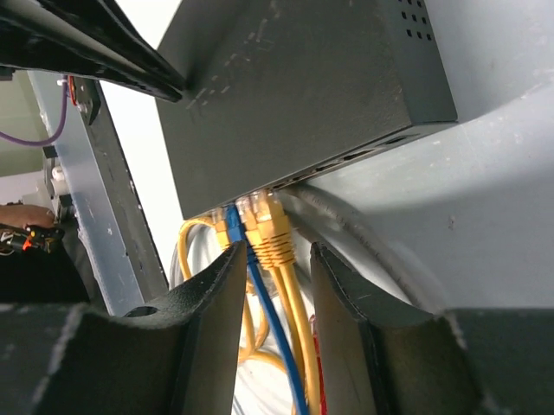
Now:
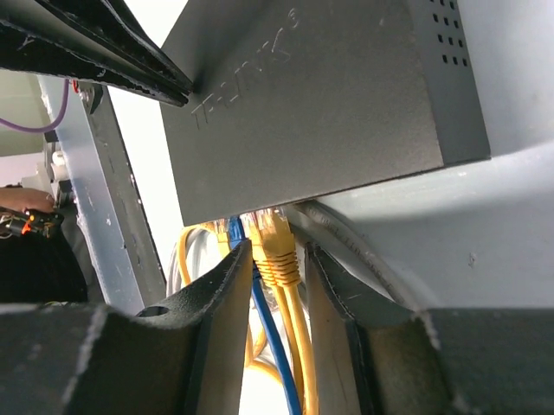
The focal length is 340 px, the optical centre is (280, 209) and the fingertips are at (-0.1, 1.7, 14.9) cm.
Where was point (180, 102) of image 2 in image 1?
[174, 98]
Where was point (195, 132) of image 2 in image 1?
[190, 126]
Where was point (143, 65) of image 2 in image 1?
[139, 61]
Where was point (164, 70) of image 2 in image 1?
[159, 67]
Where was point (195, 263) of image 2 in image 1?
[196, 260]
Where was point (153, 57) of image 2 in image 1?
[148, 55]
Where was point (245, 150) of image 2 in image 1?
[239, 137]
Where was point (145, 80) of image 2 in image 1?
[142, 77]
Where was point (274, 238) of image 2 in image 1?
[269, 220]
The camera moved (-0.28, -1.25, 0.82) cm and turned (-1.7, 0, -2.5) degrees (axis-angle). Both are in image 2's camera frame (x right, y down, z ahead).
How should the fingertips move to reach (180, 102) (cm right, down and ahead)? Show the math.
Match in image 1: (174, 98)
Lens distortion: small
Without the rotation = (174, 98) rotated by (1.7, 0, 2.5) degrees = (178, 82)
Disparity in y = 82 - 102 = -20 px
Pixels from centre = 82 - 209 = -127 px
Depth = (focal length * move down - pixels from centre * move ahead) / disparity = (340 * (-1.25) - (-127) * 0.82) / (-20) = (-425 - (-104.14)) / (-20) = -320.86 / (-20) = 16.0 cm
Right of the camera = (x - centre x) * depth / focal length = (180 - 280) * 16.0 / 340 = -4.7 cm
Down from the camera = (y - centre y) * depth / focal length = (102 - 209) * 16.0 / 340 = -5.0 cm
From the fingertips = (right, down, depth) - fingertips = (-4.7, -5.0, 16.0) - (-0.1, 1.7, 14.9) = (-4.6, -6.7, 1.1) cm
If I closed now, would that point be between the fingertips? no
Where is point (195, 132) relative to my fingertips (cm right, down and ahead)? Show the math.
Match in image 1: (190, 126)
Lens distortion: small
Without the rotation = (190, 126) rotated by (1.7, 0, 2.5) degrees = (193, 111)
Disparity in y = 111 - 132 = -21 px
Pixels from centre = 111 - 209 = -98 px
Depth = (focal length * move down - pixels from centre * move ahead) / disparity = (340 * (-1.25) - (-98) * 0.82) / (-21) = (-425 - (-80.36)) / (-21) = -344.64 / (-21) = 16.4 cm
Right of the camera = (x - centre x) * depth / focal length = (195 - 280) * 16.4 / 340 = -4.1 cm
Down from the camera = (y - centre y) * depth / focal length = (132 - 209) * 16.4 / 340 = -3.7 cm
From the fingertips = (right, down, depth) - fingertips = (-4.1, -3.7, 16.4) - (-0.1, 1.7, 14.9) = (-4.0, -5.4, 1.5) cm
If I closed now, would that point be between the fingertips? no
